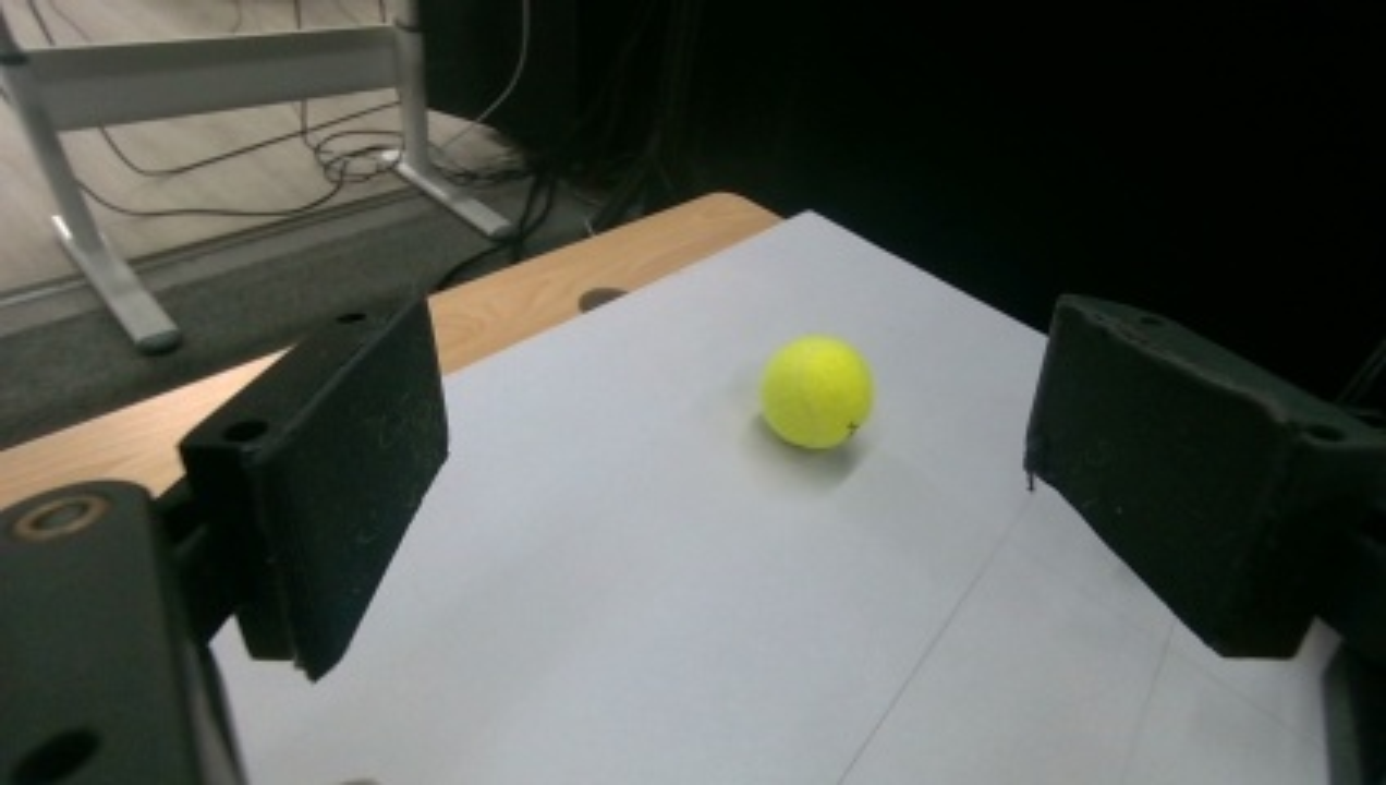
From the lens, the ball is about 39 cm away.
To grasp the ball, the gripper must open about 6 cm.
